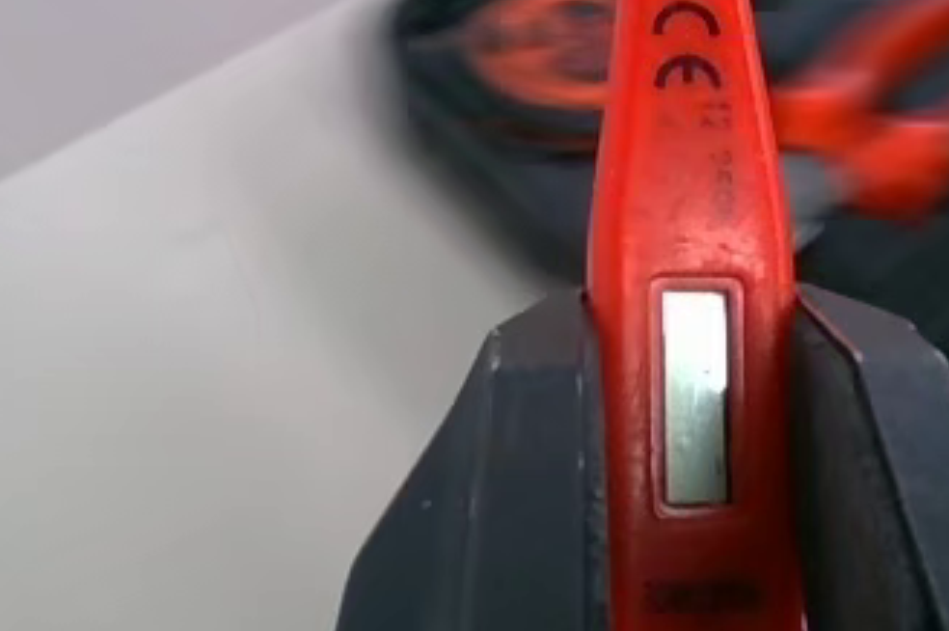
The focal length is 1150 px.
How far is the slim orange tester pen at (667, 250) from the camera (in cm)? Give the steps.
Real size ~ 1.6 cm
Opposite edges: (592, 253), (792, 247)
Size in pixels = sqrt((792 - 592)**2 + (253 - 247)**2) = 200 px
Depth = focal length * real size / size in pixels = 1150 * 1.6 / 200 = 9.2 cm
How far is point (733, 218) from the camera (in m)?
0.092
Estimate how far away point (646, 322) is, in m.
0.090
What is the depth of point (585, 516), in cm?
6.7
